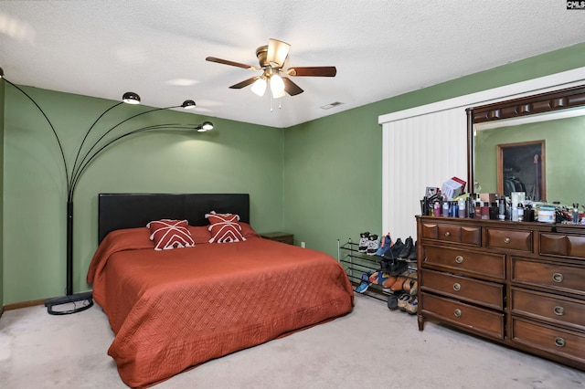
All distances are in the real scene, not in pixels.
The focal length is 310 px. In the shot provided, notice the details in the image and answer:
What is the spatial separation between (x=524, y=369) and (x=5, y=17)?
14.3ft

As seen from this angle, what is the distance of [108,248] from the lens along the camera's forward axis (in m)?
3.47

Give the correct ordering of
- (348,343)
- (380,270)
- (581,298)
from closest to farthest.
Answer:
(581,298)
(348,343)
(380,270)

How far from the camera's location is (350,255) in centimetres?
427

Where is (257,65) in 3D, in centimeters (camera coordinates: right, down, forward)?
(-33, -122, 288)

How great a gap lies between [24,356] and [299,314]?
7.07ft

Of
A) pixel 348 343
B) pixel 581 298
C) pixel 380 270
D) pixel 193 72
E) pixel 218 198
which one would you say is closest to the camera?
pixel 581 298

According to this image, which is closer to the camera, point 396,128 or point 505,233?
point 505,233

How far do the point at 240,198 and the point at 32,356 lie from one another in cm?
305

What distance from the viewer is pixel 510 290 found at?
7.52ft

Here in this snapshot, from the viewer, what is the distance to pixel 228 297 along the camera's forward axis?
2.39 m

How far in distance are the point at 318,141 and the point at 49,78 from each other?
3378mm

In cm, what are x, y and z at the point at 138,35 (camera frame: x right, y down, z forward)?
(-117, -121, 232)

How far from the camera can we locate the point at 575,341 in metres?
2.02

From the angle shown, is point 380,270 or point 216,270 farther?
point 380,270

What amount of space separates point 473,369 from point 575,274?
3.07ft

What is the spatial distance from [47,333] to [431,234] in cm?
355

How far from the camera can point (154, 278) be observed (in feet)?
7.66

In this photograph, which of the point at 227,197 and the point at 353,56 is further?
the point at 227,197

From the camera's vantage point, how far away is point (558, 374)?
6.82 ft

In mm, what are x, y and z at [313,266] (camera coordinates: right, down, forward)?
(196, 682, 2910)

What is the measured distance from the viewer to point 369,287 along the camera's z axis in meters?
3.94

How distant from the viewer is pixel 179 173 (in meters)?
4.43
